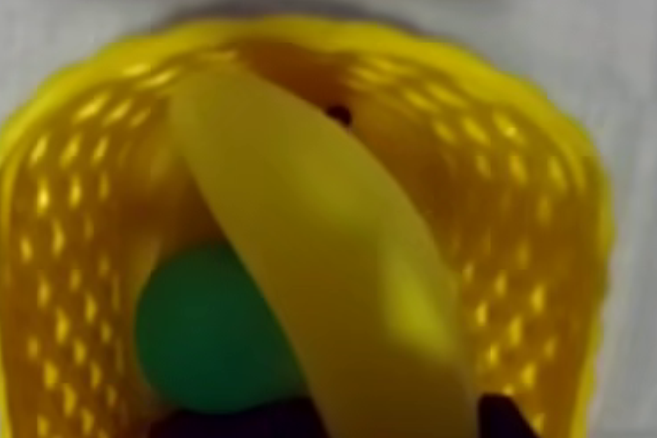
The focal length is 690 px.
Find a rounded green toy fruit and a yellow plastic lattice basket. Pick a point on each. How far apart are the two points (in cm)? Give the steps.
Rounded green toy fruit: at (209, 341), depth ≈ 21.8 cm
Yellow plastic lattice basket: at (41, 213), depth ≈ 17.4 cm
Offset in the image plane ≈ 5.5 cm
Depth offset = 21.8 − 17.4 = 4.4 cm
Distance = √(offset in the image plane² + depth offset²) = √(5.5² + 4.4²) = 7.0 cm
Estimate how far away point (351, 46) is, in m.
0.169
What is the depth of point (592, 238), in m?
0.203
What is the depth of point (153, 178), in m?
0.227
